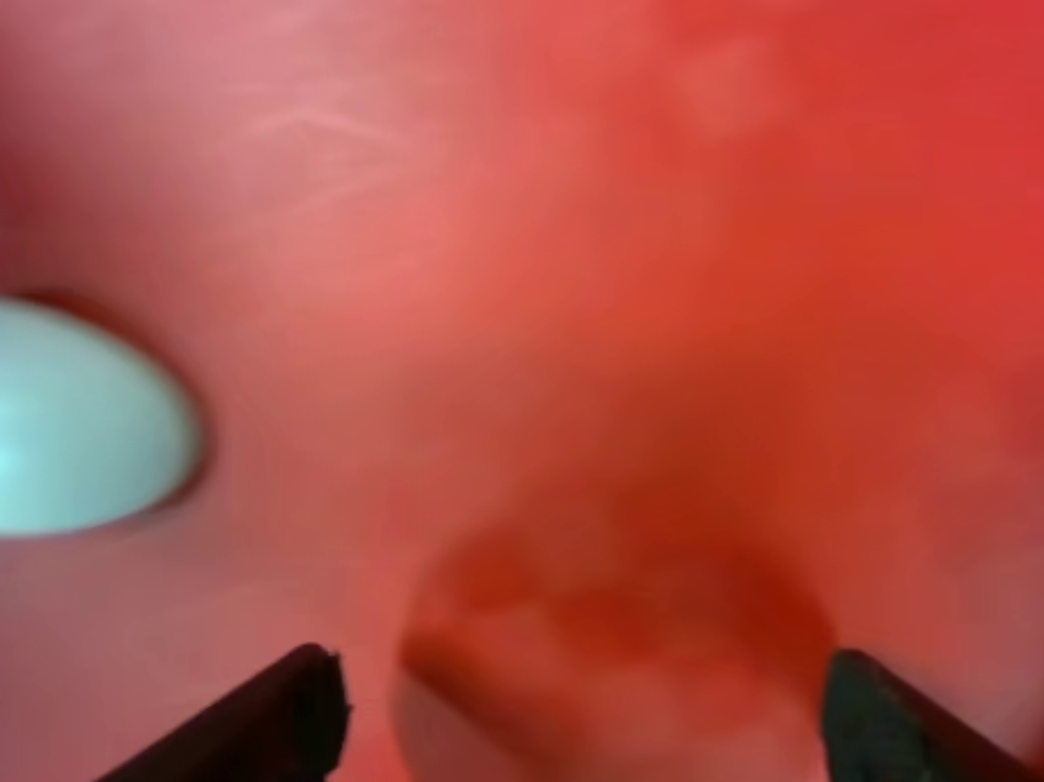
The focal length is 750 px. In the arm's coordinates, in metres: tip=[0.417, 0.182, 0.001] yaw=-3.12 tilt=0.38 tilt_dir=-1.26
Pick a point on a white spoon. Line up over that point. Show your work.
White spoon: pixel (21, 423)
Spot straight below the gripper: (582, 660)
Gap right in the image ≈ -0.077 m
Gap up in the image ≈ 0.032 m
Image right, in the arm's axes = (cos(yaw), sin(yaw)) = (cos(-3.12), sin(-3.12)) = (-1.000, -0.022)
Image up, in the arm's axes = (-sin(yaw), cos(yaw)) = (0.022, -1.000)
Move = gap right * image right + gap up * image up = -0.077 * (-1.000, -0.022) + 0.032 * (0.022, -1.000) = (0.078, -0.030) m
Goal = tip + move = (0.417, 0.182) + (0.078, -0.030) = (0.495, 0.152) m
Distance to move = sqrt(0.078^2 + (-0.030)^2) = 0.084 m
Lined up before the move (within 0.02 m)? 0.084 >= 0.02, so no
